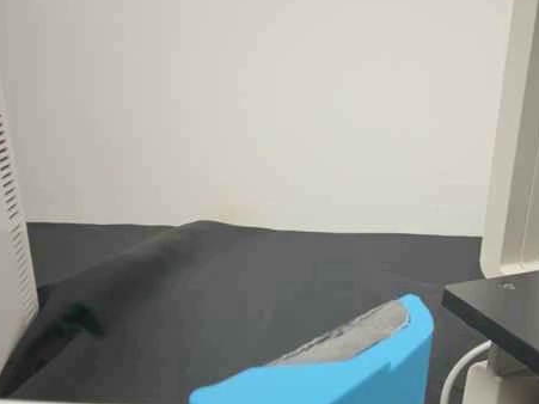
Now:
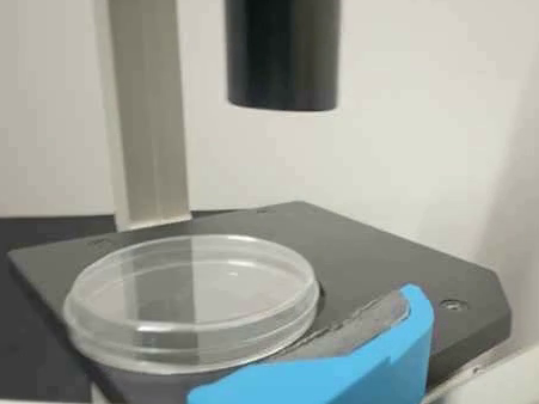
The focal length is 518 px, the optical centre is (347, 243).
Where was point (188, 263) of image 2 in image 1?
out of view
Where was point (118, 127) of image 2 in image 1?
[512, 180]
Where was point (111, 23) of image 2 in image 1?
[528, 93]
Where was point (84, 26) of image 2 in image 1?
[384, 71]
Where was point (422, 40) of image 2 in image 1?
out of view
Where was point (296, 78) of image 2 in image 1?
out of view
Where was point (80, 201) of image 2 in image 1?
[350, 219]
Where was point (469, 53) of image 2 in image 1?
out of view
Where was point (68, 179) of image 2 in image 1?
[345, 199]
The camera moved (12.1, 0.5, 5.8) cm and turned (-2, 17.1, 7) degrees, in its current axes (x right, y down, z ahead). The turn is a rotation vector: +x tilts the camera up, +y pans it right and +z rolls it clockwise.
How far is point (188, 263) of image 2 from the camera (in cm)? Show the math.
Same point in image 1: out of view, so can't triangulate
Estimated depth ≈ 20.4 cm
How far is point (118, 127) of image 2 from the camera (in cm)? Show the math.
Same point in image 1: (512, 180)
Lens distortion: small
With the camera's turn undone = (512, 180) rotated by (2, -17.1, -7) degrees = (343, 155)
Shift in x = 343 - 118 = 225 px
Pixels from centre = 343 - 347 = -4 px
Depth = (focal length * move right - pixels from centre * move ahead) / shift = (518 * 12.1 - (-4) * 5.8) / 225 = (6267.8 - (-23.2)) / 225 = 6291 / 225 = 28.0 cm
